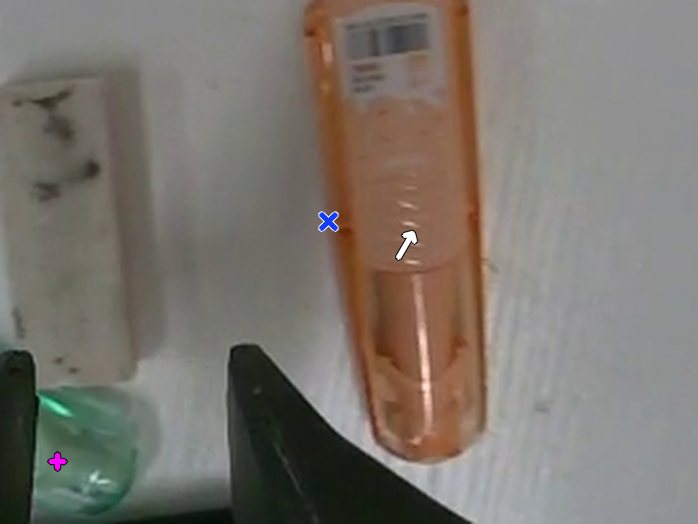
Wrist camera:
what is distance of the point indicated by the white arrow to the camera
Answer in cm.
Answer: 17.1 cm
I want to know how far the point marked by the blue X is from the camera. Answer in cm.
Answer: 18.2 cm
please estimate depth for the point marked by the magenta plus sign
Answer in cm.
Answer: 17.6 cm
